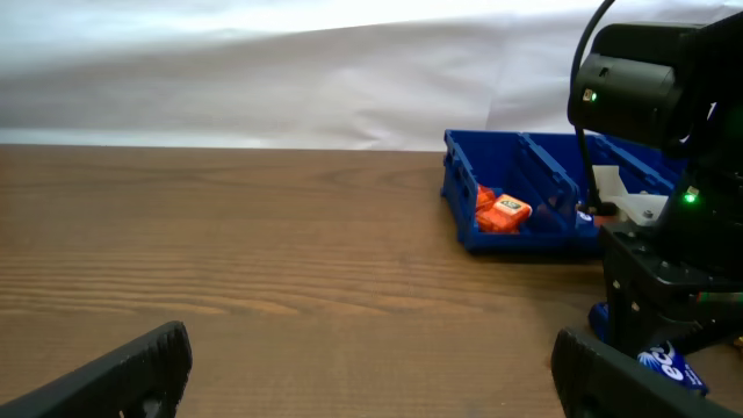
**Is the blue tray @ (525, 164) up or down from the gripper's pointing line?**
Shift down.

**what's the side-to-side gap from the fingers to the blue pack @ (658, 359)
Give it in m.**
0.194 m to the right, roughly.

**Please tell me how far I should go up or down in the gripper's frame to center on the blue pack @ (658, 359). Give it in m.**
Shift 0.131 m down.

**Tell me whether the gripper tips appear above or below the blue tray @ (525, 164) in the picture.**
In the picture, the gripper tips are below the blue tray @ (525, 164).

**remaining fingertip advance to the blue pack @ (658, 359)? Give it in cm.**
Close to 12.5 cm.

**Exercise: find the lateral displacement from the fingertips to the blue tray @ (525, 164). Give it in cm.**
About 16.9 cm to the right, I think.

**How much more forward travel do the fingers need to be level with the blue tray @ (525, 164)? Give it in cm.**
36.5 cm.

